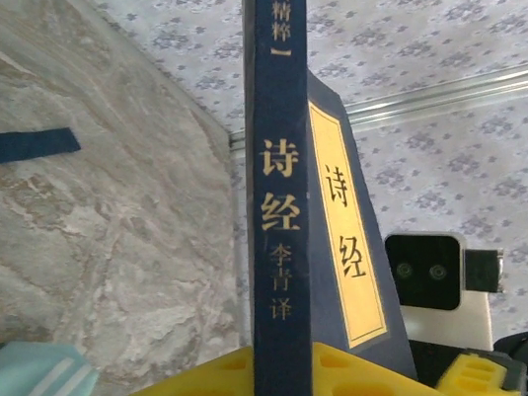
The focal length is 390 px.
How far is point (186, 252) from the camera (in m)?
0.556
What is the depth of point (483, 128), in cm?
68.0
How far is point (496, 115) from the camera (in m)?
0.674
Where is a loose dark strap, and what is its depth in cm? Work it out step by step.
Position in the image: (15, 146)
Edge pixels: (15, 132), (18, 160)
Span in the image = √((18 − 15)² + (160 − 132)²) = 28 px
Actual span ≈ 2.5 cm
Distance = focal length × actual span / span in the image = 390 × 2.5 / 28 = 34.8 cm
